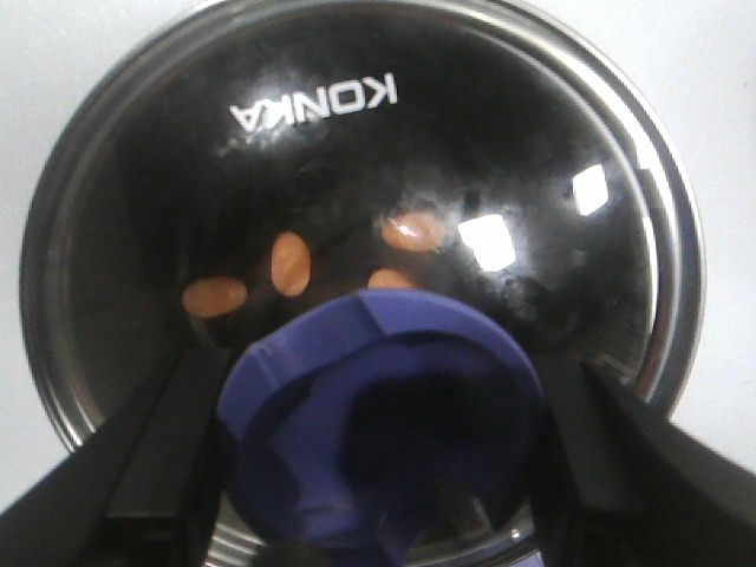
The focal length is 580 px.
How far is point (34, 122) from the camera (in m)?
0.24
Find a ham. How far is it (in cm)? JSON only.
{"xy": [288, 261], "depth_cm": 23.6}
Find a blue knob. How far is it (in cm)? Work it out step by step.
Position in the image: (378, 430)
Opposite edges: (226, 489), (533, 368)
Size in the image = sqrt((533 - 226)^2 + (489 - 368)^2) = 330 px
Actual size: about 5.3 cm
Depth = focal length * actual size / size in the image = 580 * 5.3 / 330 = 9.3 cm
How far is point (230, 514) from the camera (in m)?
0.17
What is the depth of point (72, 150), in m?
0.16
